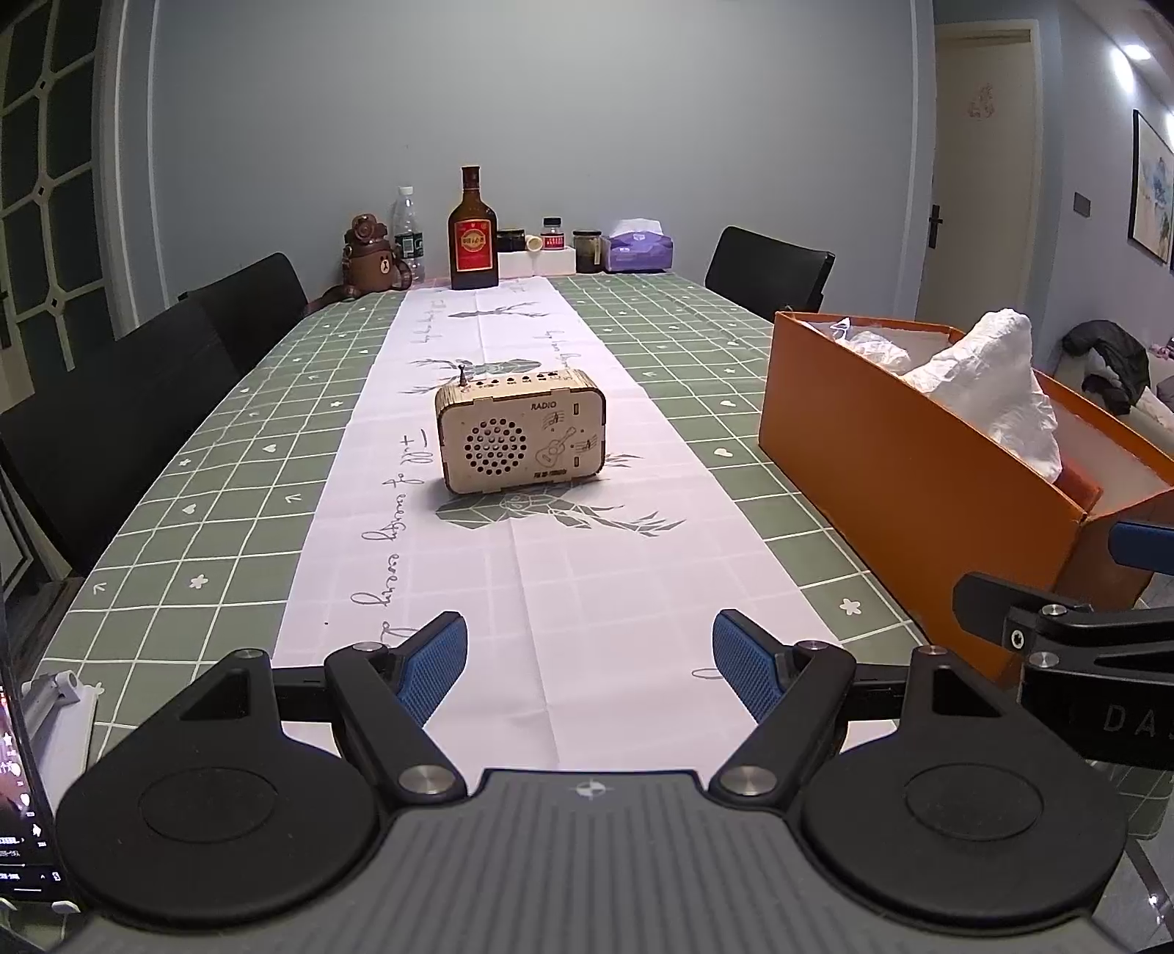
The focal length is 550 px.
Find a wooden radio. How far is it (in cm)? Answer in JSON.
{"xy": [523, 428], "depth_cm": 36.3}
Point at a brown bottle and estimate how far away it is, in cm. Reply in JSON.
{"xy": [470, 223], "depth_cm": 95.2}
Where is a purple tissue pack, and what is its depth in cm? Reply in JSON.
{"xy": [633, 249], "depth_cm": 112.5}
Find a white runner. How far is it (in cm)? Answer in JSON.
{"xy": [588, 594], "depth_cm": 29.7}
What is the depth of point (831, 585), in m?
0.30
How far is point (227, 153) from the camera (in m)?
0.86
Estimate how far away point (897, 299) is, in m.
1.43
